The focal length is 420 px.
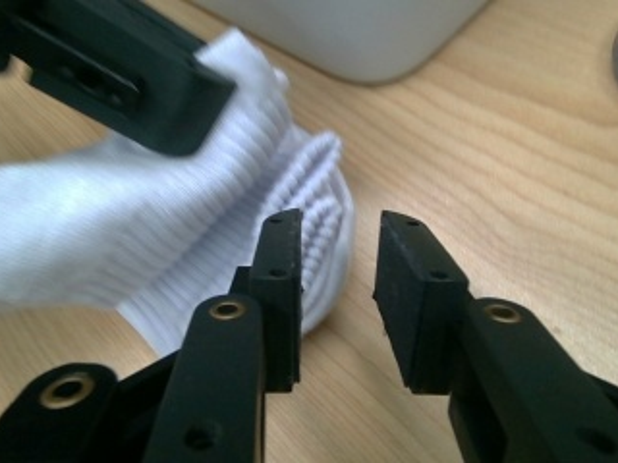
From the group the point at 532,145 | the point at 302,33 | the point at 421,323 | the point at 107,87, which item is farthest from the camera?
the point at 302,33

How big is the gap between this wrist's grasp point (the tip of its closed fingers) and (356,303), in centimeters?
2.7

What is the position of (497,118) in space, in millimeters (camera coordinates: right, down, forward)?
(73, -44, 162)

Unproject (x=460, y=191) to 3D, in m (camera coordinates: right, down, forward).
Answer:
(0.054, -0.014, 0.150)

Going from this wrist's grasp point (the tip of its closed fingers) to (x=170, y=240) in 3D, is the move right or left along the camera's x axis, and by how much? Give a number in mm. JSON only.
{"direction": "left", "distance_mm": 46}

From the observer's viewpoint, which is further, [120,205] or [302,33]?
[302,33]

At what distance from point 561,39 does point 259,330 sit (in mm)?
184

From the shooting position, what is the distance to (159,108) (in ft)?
0.337

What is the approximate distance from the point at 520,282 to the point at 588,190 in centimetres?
4.3

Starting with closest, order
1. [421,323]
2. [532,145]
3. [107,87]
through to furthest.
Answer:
[421,323], [107,87], [532,145]

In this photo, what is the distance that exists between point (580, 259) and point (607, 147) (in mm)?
47

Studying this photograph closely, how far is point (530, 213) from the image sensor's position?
14.2cm

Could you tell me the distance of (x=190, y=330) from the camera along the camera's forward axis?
65 mm

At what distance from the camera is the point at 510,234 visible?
14.0cm

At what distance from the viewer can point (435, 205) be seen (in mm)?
149

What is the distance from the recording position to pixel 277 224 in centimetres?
9.5

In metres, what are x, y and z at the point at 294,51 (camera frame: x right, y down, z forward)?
(-0.007, -0.082, 0.190)

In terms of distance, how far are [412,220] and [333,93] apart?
0.340 ft

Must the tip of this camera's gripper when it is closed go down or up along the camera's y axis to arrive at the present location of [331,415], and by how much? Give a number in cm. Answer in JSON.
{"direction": "down", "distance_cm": 4.8}

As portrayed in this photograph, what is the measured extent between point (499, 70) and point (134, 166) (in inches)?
5.83

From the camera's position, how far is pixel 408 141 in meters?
0.163

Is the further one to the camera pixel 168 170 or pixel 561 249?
pixel 561 249

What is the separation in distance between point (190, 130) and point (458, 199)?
0.094 m

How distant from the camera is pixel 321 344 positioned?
133 mm

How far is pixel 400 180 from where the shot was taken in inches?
6.14

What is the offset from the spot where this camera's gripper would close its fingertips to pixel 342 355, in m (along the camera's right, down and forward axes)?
(0.002, 0.032, 0.018)

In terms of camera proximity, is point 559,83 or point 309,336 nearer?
point 309,336
